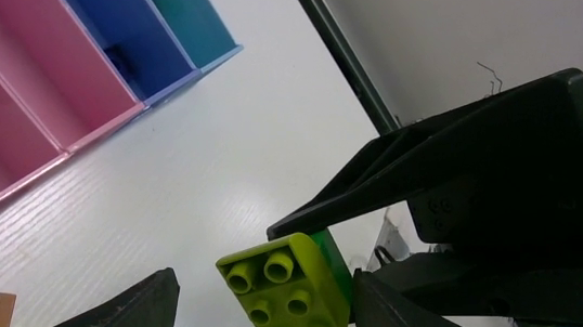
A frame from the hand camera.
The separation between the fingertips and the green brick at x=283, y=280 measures 0.8 centimeters.
